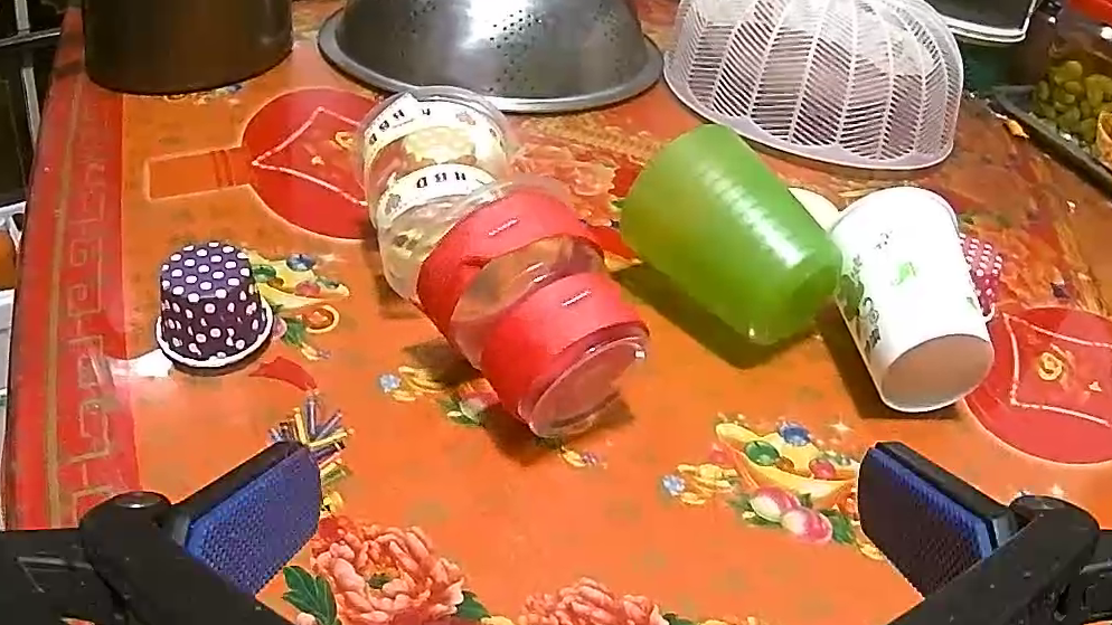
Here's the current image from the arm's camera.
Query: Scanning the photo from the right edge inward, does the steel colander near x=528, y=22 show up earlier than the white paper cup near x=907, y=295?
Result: no
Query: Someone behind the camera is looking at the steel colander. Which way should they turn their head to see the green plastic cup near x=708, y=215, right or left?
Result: right
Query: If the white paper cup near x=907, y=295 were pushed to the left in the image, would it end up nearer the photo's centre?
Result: yes
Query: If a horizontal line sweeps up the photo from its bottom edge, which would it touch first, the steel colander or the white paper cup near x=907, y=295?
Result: the white paper cup
